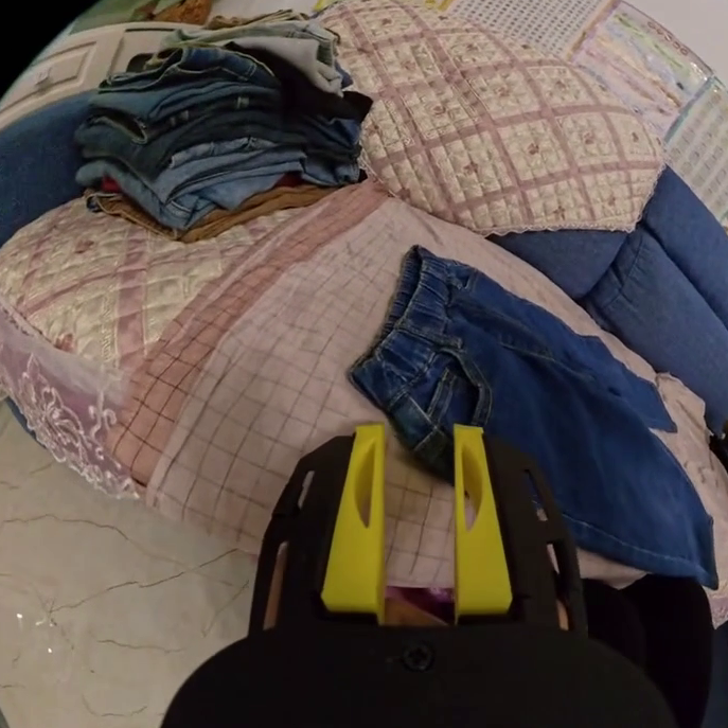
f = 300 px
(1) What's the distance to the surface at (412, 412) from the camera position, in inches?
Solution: Maybe 11.5 in.
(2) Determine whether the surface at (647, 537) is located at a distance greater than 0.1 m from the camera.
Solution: Yes.
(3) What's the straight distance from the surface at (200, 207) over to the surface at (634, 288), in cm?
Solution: Looks like 141.9 cm.
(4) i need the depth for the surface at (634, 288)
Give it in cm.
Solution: 86.6 cm or so.
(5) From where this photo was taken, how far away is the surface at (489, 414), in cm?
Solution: The surface at (489, 414) sits about 31.2 cm away.
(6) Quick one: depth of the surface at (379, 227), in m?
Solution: That's 0.726 m.
